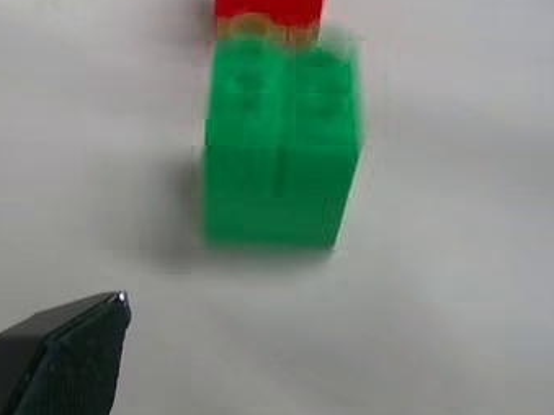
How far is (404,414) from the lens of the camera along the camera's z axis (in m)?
0.121

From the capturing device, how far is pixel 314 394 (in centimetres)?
12.3

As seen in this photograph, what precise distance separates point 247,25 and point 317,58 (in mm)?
52

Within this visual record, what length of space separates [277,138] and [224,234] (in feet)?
0.090

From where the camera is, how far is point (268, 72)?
140 mm

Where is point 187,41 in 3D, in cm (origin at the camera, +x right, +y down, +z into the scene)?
(-2.5, -4.7, 19.0)

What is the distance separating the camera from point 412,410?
122 millimetres

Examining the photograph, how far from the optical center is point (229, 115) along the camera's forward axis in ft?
0.427

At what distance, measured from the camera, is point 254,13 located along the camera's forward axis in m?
0.188

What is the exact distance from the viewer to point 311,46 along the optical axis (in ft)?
0.482

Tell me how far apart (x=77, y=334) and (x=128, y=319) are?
0.90 inches

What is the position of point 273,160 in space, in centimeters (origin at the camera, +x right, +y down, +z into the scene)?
(-0.1, -0.9, 12.9)

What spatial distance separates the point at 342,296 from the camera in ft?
0.456

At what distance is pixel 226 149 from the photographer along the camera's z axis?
12.6 cm

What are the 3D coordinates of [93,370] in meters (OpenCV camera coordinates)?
(-0.024, 0.022, 0.085)

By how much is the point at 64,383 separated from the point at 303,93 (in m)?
0.082
